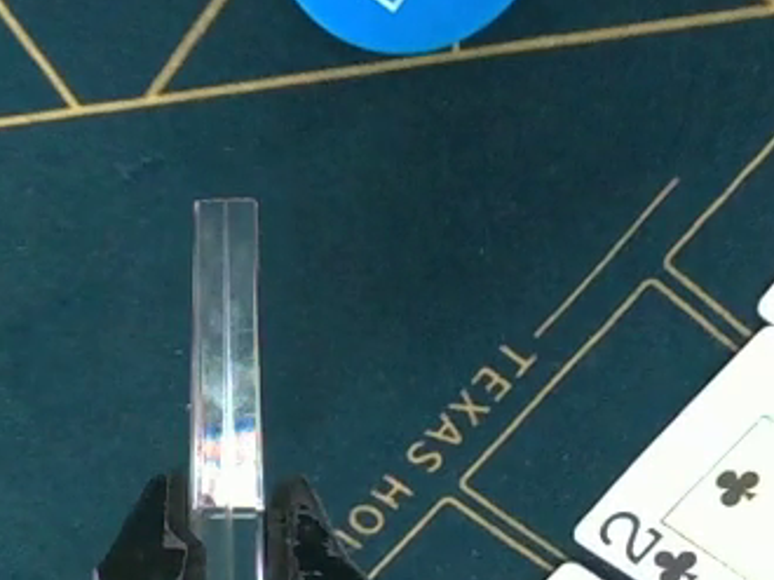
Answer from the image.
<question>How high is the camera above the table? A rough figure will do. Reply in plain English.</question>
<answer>The lens's height over the table is 8 inches.</answer>
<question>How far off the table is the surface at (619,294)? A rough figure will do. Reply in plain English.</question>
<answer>Measured up from the table, the surface at (619,294) is at 0 inches.</answer>
